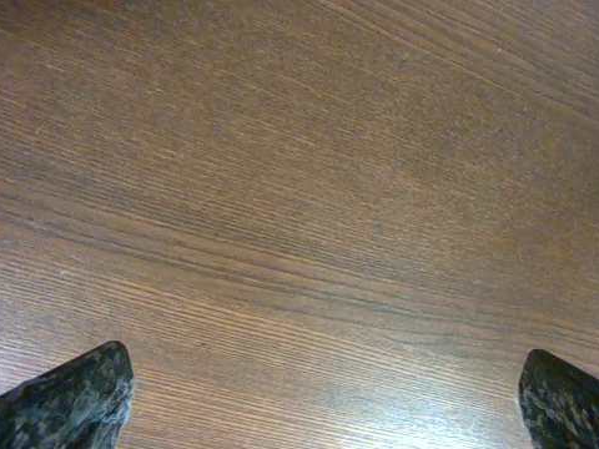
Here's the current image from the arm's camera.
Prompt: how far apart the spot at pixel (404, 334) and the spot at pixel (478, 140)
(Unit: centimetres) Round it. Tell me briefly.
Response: My estimate is 13 cm.

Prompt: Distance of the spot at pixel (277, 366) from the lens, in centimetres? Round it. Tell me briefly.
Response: Close to 23 cm.

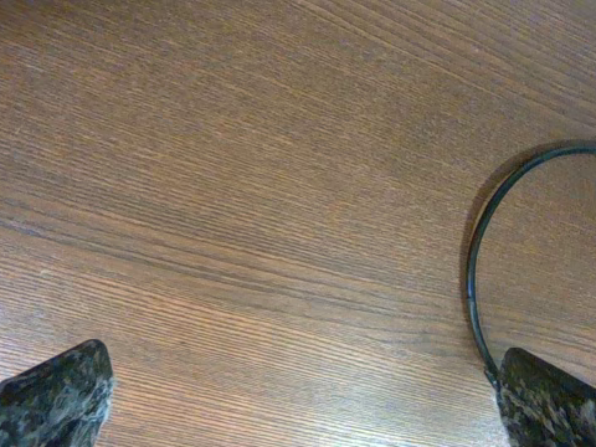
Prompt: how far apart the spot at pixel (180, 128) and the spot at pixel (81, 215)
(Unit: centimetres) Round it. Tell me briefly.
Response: My estimate is 7 cm.

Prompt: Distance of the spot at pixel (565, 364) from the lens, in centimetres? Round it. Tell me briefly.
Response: Close to 27 cm.

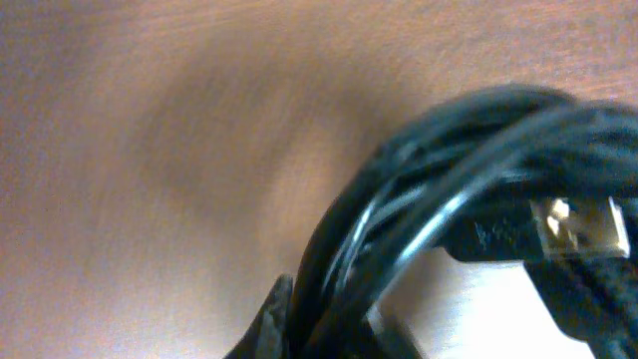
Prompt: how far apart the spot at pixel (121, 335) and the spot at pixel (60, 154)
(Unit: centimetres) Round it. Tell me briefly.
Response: My estimate is 8 cm.

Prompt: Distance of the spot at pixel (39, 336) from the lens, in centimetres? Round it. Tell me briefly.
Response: Close to 14 cm.

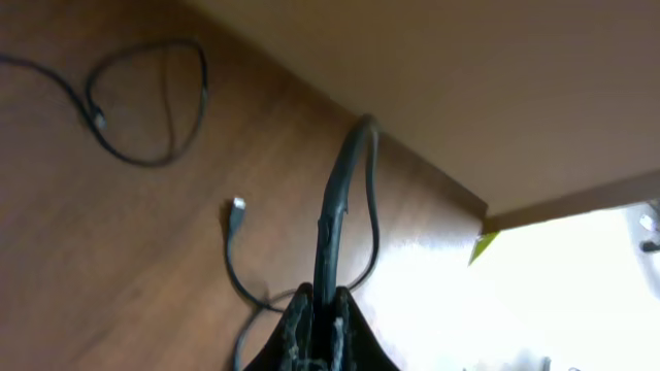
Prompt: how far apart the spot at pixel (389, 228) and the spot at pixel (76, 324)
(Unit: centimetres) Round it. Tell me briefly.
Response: My estimate is 41 cm.

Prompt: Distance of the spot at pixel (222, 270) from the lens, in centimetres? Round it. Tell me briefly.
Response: Close to 43 cm.

